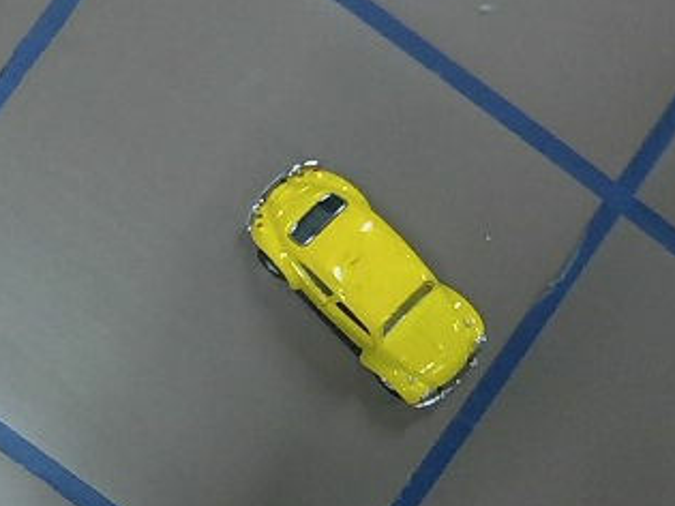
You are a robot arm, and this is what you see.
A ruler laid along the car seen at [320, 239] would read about 11.1 cm.
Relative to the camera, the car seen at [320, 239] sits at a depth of 39.6 cm.
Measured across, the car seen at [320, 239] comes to 4.4 cm.
